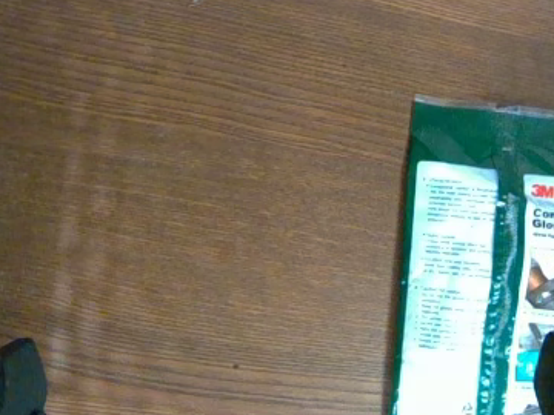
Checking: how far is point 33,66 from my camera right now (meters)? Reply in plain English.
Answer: The distance between the lens and point 33,66 is 0.312 m.
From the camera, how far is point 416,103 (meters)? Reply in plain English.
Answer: The range from the camera to point 416,103 is 0.327 m.
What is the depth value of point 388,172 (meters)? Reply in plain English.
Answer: The estimated depth of point 388,172 from the camera is 0.326 m.
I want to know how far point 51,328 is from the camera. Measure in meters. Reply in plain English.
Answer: The photo places point 51,328 at a depth of 0.313 m.
